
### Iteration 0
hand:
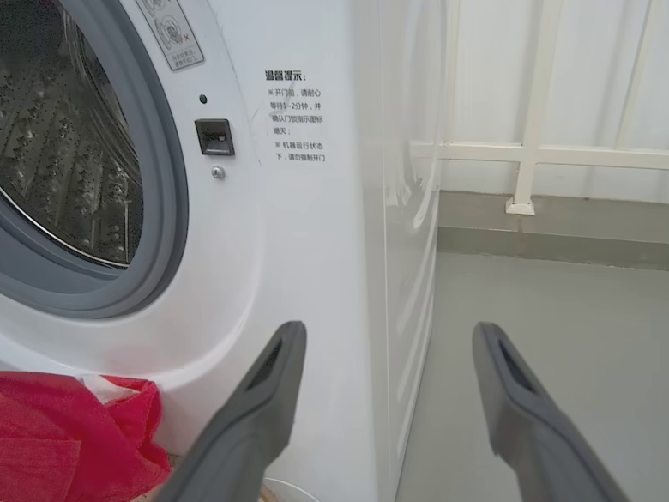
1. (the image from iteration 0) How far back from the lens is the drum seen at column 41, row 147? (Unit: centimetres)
about 67.0 cm
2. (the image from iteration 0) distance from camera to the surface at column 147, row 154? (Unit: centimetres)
about 30.4 cm

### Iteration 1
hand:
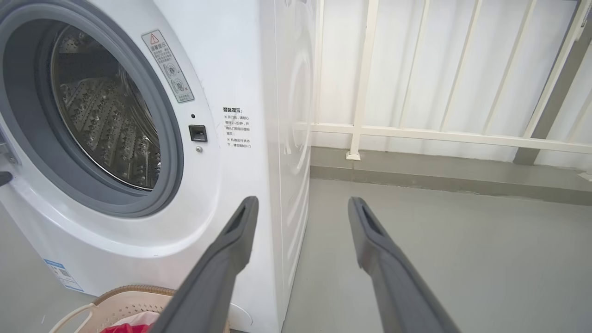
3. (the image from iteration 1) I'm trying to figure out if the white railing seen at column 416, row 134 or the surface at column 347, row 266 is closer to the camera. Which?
the surface at column 347, row 266
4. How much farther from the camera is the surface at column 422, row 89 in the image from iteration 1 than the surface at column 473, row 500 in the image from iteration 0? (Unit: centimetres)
58.7 cm

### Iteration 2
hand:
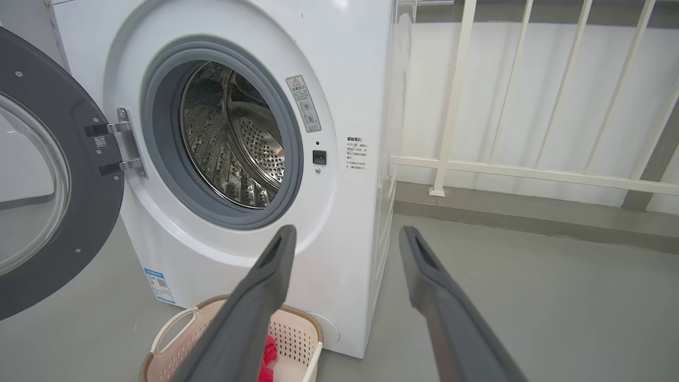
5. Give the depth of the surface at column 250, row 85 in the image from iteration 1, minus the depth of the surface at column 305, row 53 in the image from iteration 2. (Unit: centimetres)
-10.6 cm
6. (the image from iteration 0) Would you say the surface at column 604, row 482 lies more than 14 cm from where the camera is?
no
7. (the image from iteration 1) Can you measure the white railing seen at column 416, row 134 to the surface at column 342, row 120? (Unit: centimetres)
about 37.8 cm
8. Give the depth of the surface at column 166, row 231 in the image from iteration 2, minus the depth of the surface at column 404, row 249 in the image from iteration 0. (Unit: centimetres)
18.9 cm
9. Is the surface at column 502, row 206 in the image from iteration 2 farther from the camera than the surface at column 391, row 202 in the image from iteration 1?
yes
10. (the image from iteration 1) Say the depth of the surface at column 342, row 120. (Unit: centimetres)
about 123.4 cm
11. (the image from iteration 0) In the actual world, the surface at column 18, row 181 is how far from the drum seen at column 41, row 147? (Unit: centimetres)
about 7.2 cm
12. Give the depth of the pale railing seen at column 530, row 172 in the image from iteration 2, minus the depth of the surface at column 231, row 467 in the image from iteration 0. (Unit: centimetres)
110.8 cm
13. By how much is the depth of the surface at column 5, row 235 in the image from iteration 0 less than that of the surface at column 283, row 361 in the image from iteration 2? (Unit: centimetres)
12.5 cm
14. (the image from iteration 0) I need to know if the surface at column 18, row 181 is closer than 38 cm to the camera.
no
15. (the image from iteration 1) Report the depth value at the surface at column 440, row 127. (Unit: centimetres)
about 111.9 cm
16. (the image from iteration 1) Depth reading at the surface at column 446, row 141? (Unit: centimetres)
about 124.1 cm
